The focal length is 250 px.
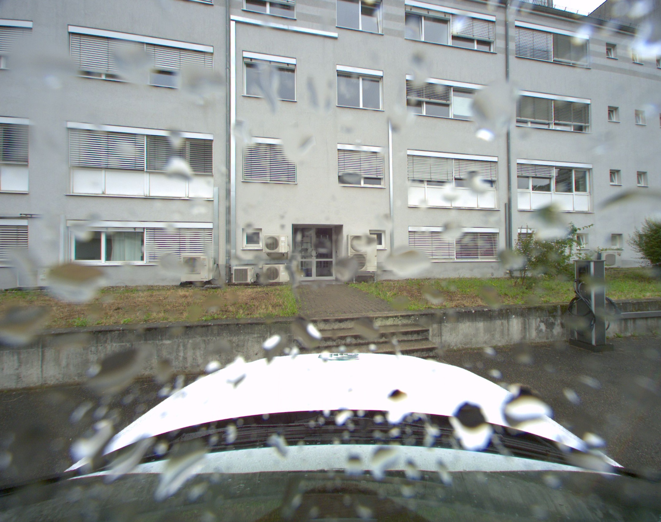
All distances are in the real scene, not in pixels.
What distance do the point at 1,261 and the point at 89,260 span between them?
1.92 metres

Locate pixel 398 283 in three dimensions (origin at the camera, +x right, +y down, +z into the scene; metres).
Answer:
(2.14, 0.80, 8.27)

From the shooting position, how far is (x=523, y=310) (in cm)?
441

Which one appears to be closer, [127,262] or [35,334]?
[35,334]

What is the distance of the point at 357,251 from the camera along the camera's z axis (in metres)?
8.87

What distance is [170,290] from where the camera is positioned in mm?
7315

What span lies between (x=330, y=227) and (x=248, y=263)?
13.1 feet

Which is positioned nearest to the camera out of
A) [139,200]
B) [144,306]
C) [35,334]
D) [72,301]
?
[35,334]

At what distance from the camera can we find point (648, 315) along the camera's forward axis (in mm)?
4925

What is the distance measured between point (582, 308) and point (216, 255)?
9.38m

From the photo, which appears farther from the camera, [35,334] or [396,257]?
[396,257]

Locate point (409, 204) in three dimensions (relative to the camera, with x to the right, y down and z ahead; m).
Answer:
(3.04, -2.21, 10.09)

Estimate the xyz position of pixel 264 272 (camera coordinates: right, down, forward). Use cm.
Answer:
(-250, 46, 879)

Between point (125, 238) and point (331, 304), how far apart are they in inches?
318

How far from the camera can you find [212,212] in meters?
8.54

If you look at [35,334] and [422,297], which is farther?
[422,297]

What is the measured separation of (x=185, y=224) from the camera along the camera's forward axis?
8420 millimetres

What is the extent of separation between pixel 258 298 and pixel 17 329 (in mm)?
3342

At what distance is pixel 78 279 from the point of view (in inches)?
307

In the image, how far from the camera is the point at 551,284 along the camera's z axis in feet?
22.1

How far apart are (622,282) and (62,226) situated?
17596 mm

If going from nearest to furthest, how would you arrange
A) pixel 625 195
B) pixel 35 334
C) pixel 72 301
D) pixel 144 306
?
pixel 35 334 < pixel 144 306 < pixel 72 301 < pixel 625 195

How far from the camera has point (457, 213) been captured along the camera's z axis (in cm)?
1033
